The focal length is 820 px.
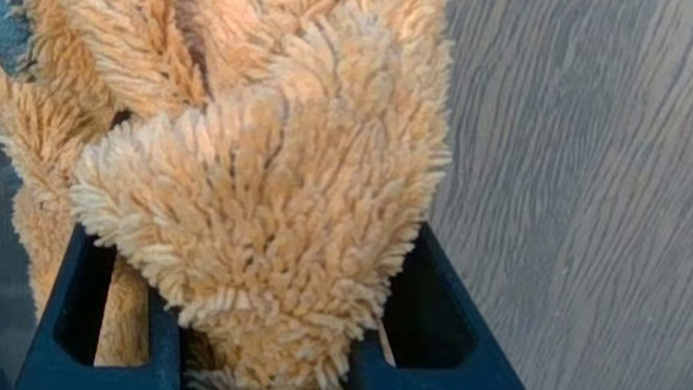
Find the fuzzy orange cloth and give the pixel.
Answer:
(269,190)

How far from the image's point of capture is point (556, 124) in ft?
1.395

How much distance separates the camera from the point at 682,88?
424mm

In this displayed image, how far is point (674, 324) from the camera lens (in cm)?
49.7

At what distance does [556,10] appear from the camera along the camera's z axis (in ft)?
1.299

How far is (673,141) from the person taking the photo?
43.8cm

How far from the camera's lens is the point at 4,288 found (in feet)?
1.481

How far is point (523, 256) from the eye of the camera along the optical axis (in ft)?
1.516

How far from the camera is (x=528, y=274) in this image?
1.536 ft
